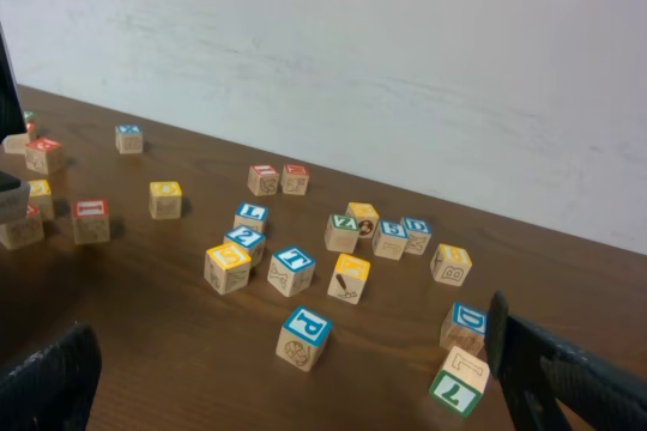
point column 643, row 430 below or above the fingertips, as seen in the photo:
below
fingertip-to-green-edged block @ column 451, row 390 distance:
24.4 centimetres
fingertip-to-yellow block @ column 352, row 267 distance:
27.3 centimetres
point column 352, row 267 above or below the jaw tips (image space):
above
